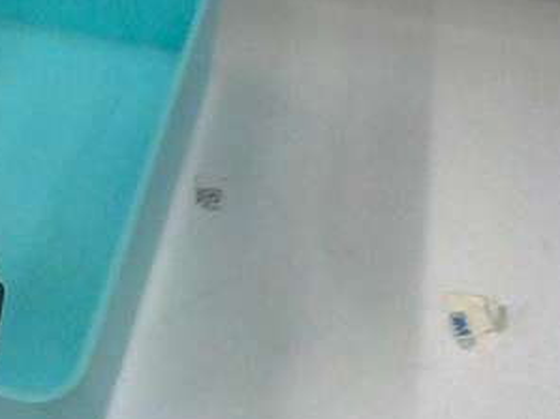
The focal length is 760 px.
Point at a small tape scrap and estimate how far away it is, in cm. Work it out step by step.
Position in the image: (474, 316)
Endpoints: (448, 320), (506, 320)
Span in pixels = 506 - 448 = 58 px
Real span ≈ 2.7 cm
Distance = focal length · real span / span in pixels = 760 · 2.7 / 58 = 35.4 cm
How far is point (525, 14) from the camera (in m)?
0.488
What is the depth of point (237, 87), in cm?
43.7
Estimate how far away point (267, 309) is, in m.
0.350
